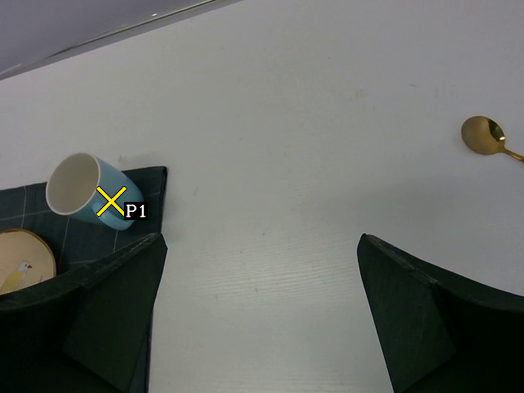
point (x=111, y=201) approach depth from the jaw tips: 16.8 cm
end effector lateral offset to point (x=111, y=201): 18.2 cm to the left
